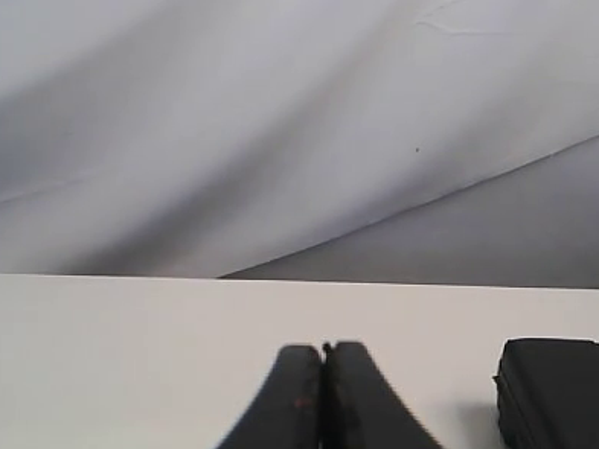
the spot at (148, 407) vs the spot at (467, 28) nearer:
the spot at (148, 407)
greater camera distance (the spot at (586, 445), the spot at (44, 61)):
the spot at (44, 61)
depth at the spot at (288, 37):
0.896 m
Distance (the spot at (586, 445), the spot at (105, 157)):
0.690 m
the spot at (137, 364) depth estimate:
0.572 m
